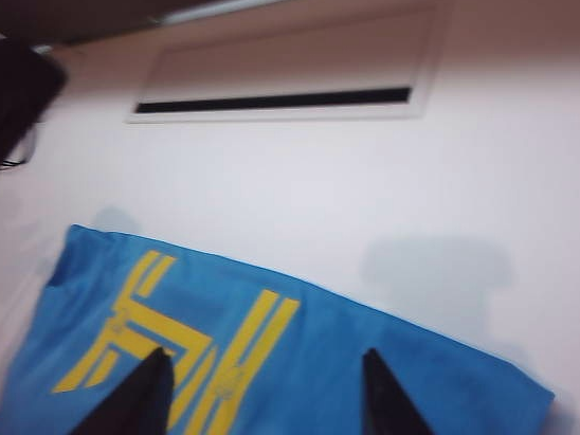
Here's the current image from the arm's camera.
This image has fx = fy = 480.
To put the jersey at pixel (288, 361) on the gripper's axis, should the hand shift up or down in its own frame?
The gripper should go down.
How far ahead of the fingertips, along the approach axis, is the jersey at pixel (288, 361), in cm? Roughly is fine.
About 14 cm along the axis.
